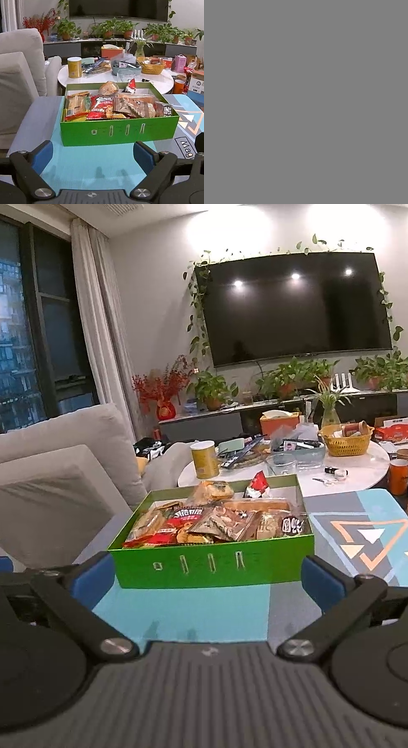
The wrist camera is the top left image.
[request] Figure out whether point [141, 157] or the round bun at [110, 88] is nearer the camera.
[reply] point [141, 157]
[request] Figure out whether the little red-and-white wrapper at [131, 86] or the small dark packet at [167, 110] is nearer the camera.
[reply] the small dark packet
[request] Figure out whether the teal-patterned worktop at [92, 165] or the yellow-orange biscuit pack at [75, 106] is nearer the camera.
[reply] the teal-patterned worktop
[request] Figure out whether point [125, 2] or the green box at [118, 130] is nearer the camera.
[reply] the green box at [118, 130]
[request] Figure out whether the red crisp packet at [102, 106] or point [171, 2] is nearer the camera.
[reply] the red crisp packet at [102, 106]
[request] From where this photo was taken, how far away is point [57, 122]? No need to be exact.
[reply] 0.46 metres
